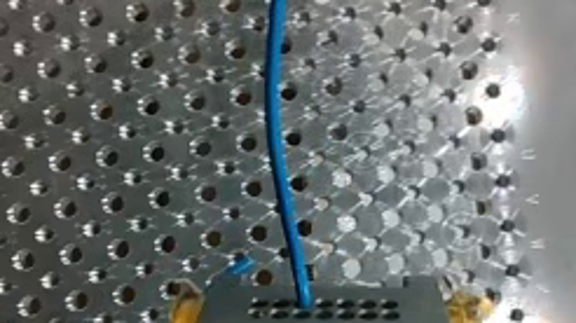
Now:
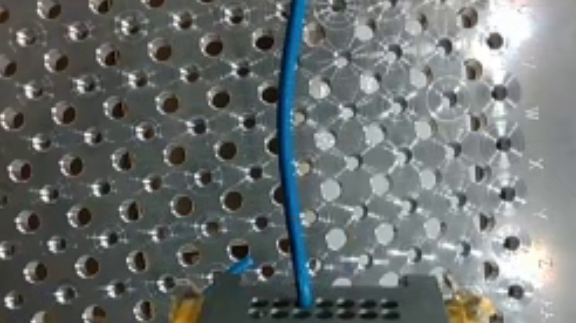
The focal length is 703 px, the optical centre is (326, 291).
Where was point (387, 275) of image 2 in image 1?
out of view
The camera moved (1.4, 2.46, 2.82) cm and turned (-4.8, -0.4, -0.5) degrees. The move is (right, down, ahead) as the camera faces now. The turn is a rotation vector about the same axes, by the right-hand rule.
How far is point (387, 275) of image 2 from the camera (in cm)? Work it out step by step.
Same point in image 1: out of view, so can't triangulate
Depth by eye ≈ 29.0 cm
